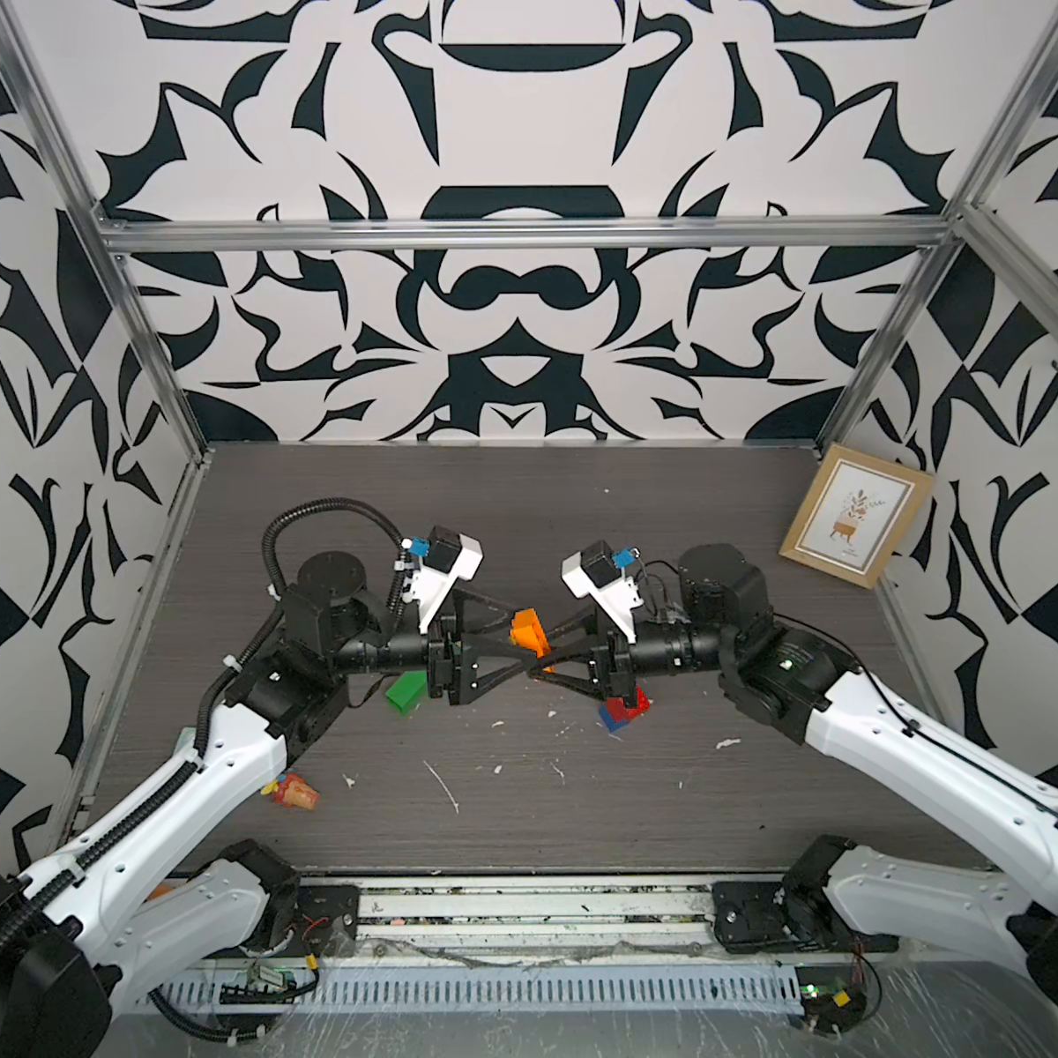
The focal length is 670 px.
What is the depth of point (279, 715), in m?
0.541
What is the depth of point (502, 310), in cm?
105.9
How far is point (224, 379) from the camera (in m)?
1.170
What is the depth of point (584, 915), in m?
0.769
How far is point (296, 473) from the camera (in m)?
1.257
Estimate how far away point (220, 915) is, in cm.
58.2
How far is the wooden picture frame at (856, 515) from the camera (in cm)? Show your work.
Opposite edges: (834, 572), (878, 458)
Physical span ~ 18.7 cm
Apparent span = sqrt((878 - 834)**2 + (572 - 458)**2) = 122 px
Depth = focal length * physical span / apparent span = 670 * 18.7 / 122 = 102.7 cm
